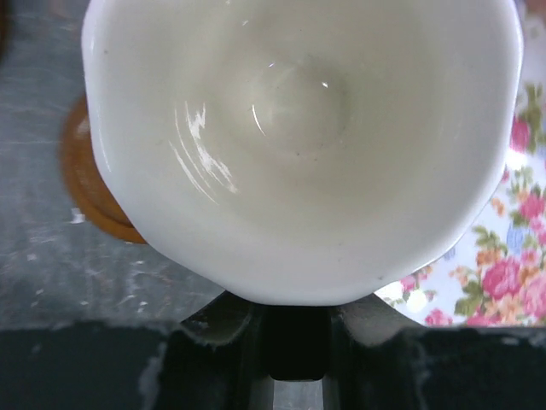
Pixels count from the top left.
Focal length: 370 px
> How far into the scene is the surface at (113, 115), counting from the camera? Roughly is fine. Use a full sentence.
Relative to the camera, the surface at (113, 115) sits at a depth of 8cm.
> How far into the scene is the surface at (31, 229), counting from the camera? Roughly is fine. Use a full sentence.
Relative to the camera, the surface at (31, 229) sits at a depth of 27cm.
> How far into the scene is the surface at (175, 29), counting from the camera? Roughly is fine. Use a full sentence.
Relative to the camera, the surface at (175, 29) sits at a depth of 8cm.
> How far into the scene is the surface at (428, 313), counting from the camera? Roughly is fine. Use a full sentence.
Relative to the camera, the surface at (428, 313) sits at a depth of 26cm.
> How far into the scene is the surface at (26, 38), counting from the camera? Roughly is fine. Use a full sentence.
Relative to the camera, the surface at (26, 38) sits at a depth of 25cm.
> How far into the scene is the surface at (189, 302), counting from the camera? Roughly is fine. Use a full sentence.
Relative to the camera, the surface at (189, 302) sits at a depth of 27cm.
